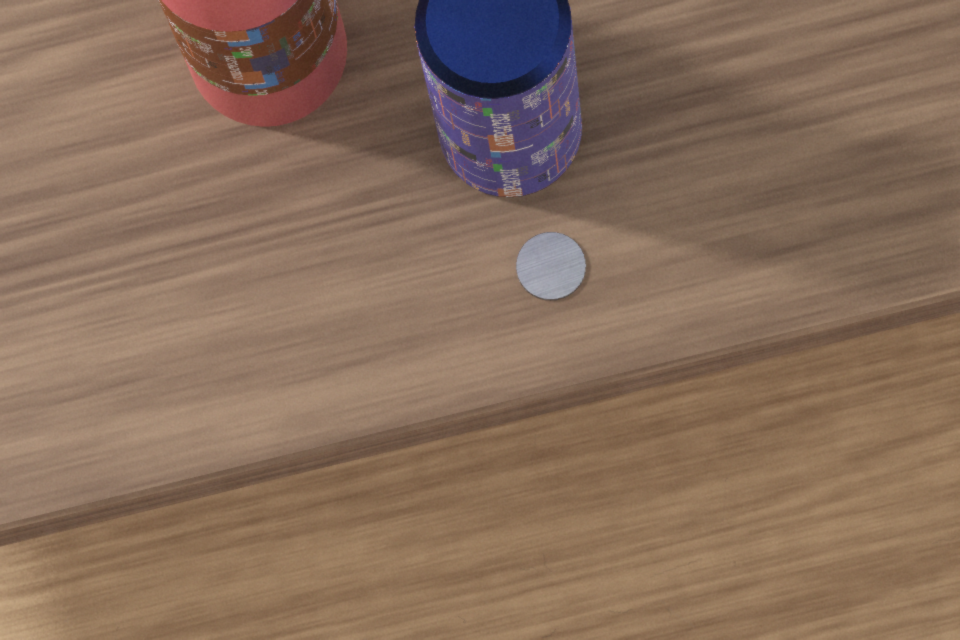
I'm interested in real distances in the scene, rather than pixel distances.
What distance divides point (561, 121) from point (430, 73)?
7.1 centimetres

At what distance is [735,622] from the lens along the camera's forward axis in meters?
2.018

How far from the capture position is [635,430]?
2.045m

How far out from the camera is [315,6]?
130.4 centimetres

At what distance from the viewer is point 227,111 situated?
1.381 m

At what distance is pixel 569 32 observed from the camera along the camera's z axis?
49.37 inches

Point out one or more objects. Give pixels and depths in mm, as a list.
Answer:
- coin (550, 266): 1368 mm

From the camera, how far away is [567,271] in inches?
53.82

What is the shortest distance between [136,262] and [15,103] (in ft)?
0.256

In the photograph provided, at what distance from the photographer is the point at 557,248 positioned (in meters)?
1.369

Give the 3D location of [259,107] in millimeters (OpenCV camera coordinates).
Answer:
(-81, -78, 1365)

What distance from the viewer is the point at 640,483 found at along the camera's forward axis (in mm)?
2038

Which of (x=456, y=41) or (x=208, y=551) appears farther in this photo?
(x=208, y=551)

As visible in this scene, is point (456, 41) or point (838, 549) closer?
point (456, 41)

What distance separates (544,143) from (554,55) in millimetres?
74

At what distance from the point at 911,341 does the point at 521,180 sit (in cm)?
73.4

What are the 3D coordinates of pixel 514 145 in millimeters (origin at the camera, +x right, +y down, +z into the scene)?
(12, -61, 1307)

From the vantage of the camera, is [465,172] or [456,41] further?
[465,172]
